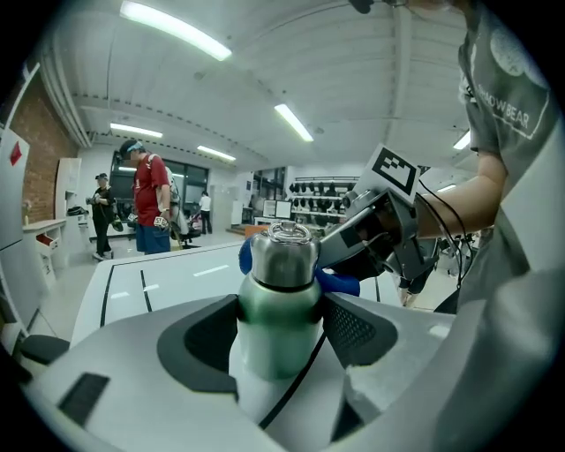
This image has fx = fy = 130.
Does point (361, 116) or the green bottle at pixel (280, 291) sit farther from the camera?
Answer:
point (361, 116)
Does point (246, 314) or point (257, 143) sit farther from the camera?
Answer:
point (257, 143)
Does point (219, 128) or point (357, 199) sit farther from the camera?
Answer:
point (219, 128)
Does point (340, 137) or point (207, 174) sit farther from the camera?
Answer:
point (207, 174)
